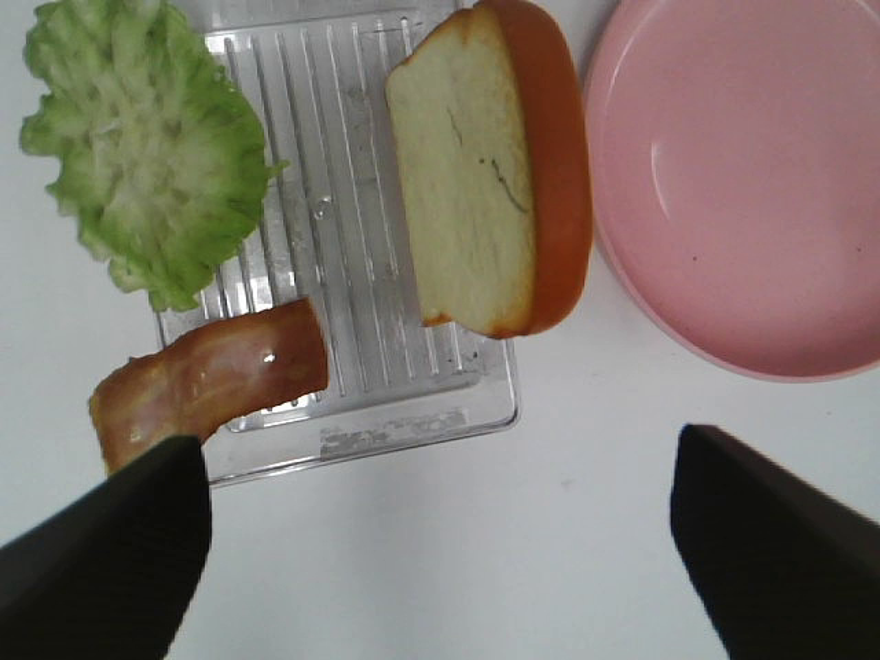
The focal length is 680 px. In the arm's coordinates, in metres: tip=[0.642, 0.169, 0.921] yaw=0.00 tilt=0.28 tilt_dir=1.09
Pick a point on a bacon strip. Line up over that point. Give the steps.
Bacon strip: at (249, 363)
Going straight down, the gripper lands at: (374, 318)
Gap right in the image ≈ -0.054 m
Gap up in the image ≈ -0.019 m
Image right, in the arm's axes = (cos(yaw), sin(yaw)) = (cos(0.00), sin(0.00)) = (1.000, 0.000)
Image up, in the arm's axes = (-sin(yaw), cos(yaw)) = (0.000, 1.000)
Move = gap right · image right + gap up · image up = -0.054 · (1.000, 0.000) + (-0.019) · (0.000, 1.000) = (-0.054, -0.019) m
Target = tip + move = (0.642, 0.169) + (-0.054, -0.019) = (0.588, 0.150) m
Distance to move = √((-0.054)² + (-0.019)²) = 0.057 m
Lined up already (within 0.02 m)? 0.057 ≥ 0.02, so no
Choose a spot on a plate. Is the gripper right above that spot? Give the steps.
Plate: at (734, 110)
Going straight down, the gripper lands at: (374, 318)
Gap right in the image ≈ 0.168 m
Gap up in the image ≈ 0.098 m
Image right, in the arm's axes = (cos(yaw), sin(yaw)) = (cos(0.00), sin(0.00)) = (1.000, 0.000)
Image up, in the arm's axes = (-sin(yaw), cos(yaw)) = (0.000, 1.000)
Move = gap right · image right + gap up · image up = 0.168 · (1.000, 0.000) + 0.098 · (0.000, 1.000) = (0.168, 0.098) m
Target = tip + move = (0.642, 0.169) + (0.168, 0.098) = (0.810, 0.267) m
Distance to move = √(0.168² + 0.098²) = 0.194 m
Lined up (within 0.02 m)? 0.194 ≥ 0.02, so no
